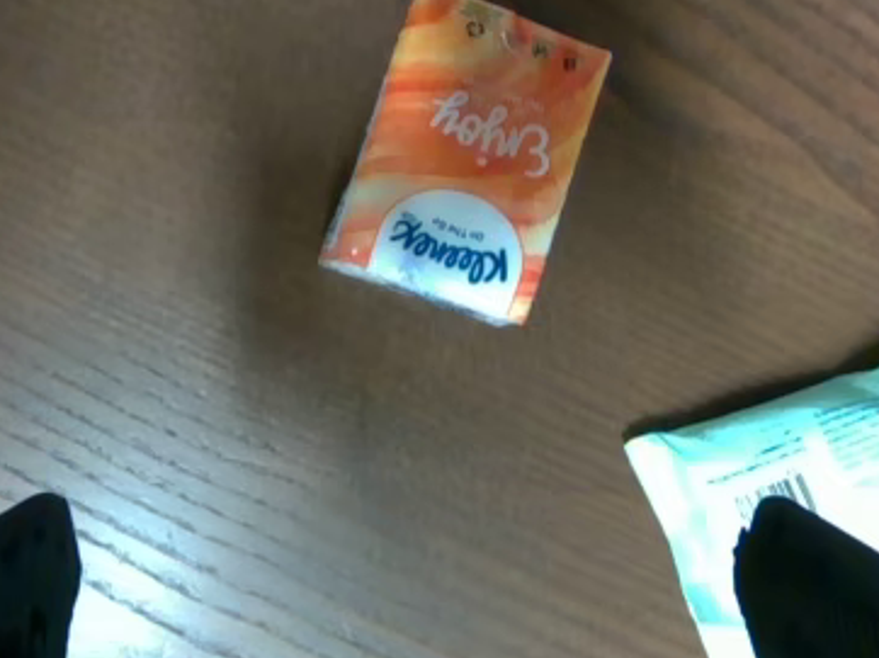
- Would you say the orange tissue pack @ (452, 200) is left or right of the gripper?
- Right
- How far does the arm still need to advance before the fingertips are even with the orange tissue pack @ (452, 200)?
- 10.8 cm
